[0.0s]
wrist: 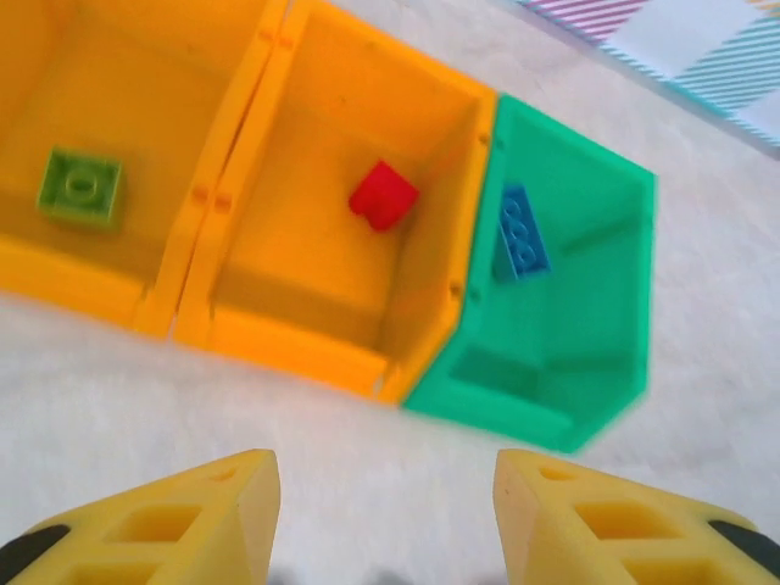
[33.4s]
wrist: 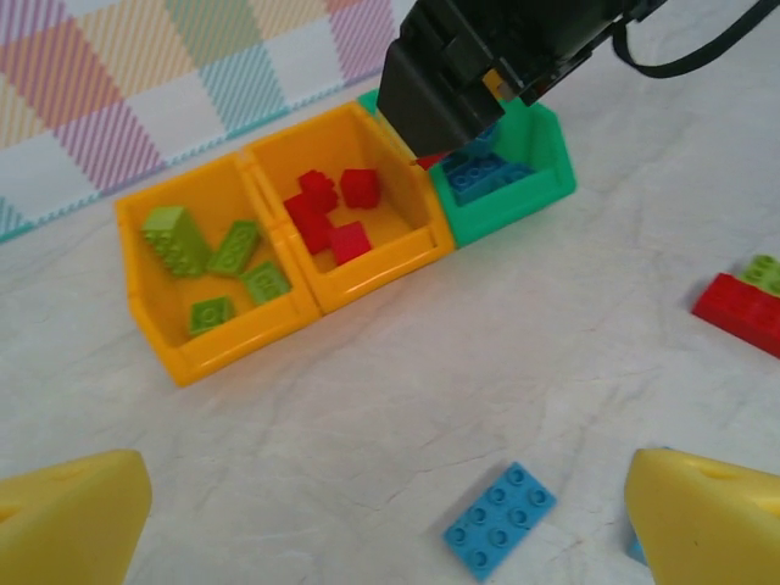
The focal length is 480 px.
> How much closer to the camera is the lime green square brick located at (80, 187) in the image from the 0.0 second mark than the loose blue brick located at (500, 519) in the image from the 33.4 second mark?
1.6 inches
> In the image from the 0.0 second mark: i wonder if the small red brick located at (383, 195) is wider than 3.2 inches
no
